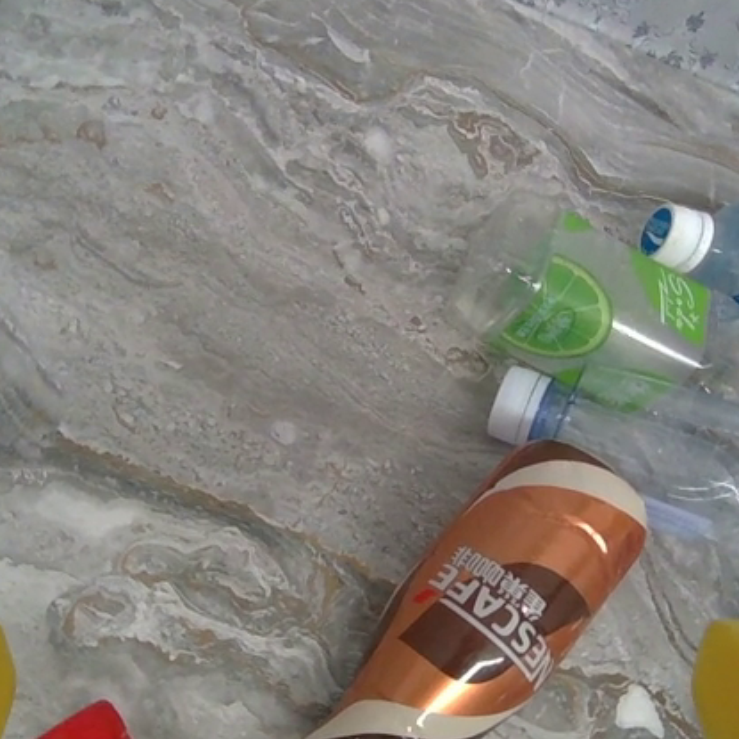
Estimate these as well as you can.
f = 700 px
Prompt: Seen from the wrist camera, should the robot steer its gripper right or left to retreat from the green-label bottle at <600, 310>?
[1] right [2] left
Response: [2] left

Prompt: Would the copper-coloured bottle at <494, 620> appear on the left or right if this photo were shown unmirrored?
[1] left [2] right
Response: [2] right

